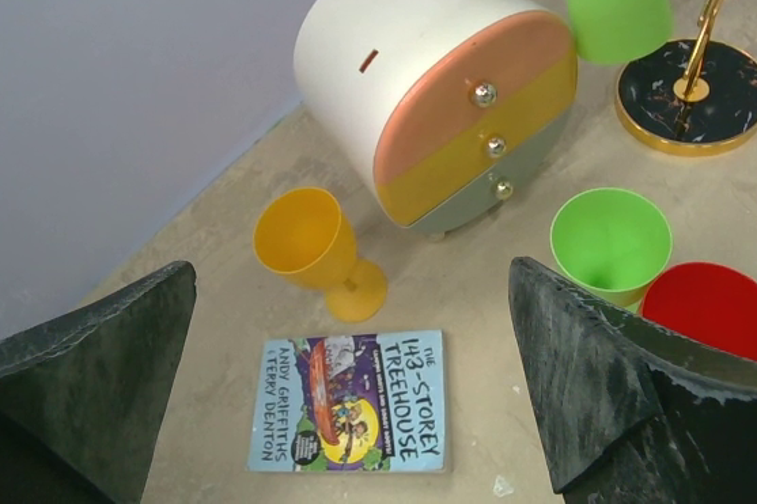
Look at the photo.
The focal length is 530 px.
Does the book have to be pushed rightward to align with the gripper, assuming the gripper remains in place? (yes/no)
Yes

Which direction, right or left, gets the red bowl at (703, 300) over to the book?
left

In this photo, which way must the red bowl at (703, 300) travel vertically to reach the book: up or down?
down

